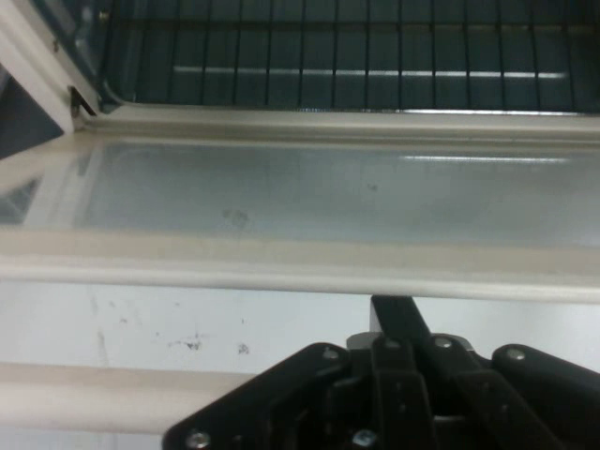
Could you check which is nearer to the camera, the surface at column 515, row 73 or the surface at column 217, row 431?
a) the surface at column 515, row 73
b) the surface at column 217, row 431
b) the surface at column 217, row 431
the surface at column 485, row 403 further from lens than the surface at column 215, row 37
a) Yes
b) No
b) No
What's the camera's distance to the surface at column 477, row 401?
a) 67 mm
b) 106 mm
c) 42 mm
b) 106 mm
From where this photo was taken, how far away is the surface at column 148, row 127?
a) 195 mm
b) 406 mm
b) 406 mm
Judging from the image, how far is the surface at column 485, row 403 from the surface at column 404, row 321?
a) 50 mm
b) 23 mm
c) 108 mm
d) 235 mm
a) 50 mm
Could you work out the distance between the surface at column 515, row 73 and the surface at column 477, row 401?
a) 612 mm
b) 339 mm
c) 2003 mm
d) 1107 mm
b) 339 mm
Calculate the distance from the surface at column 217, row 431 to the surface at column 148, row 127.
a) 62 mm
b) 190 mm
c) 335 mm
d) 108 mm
c) 335 mm
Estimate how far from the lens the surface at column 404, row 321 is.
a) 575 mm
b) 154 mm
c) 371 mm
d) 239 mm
b) 154 mm
